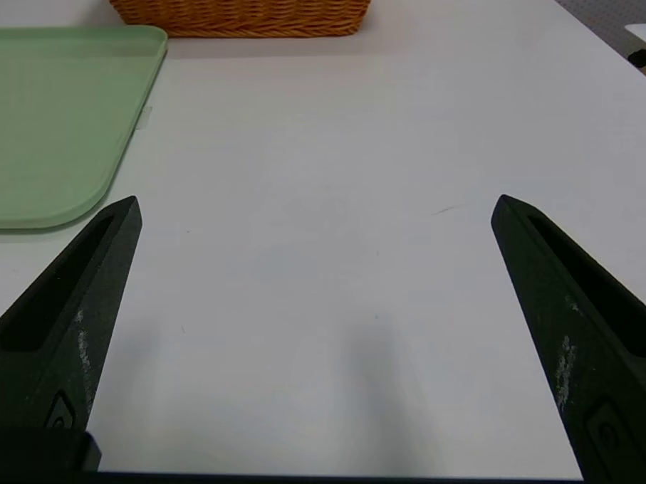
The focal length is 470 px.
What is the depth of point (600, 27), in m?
1.299
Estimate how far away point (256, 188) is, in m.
0.278
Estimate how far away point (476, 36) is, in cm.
43.9
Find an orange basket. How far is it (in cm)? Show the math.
Position in the image: (203, 4)
Edges: (112, 4), (368, 4)
Span in the image = 368 - 112 = 256 px
True span: about 23.4 cm
Distance from the camera = focal length * true span / span in the image = 470 * 23.4 / 256 = 43.0 cm
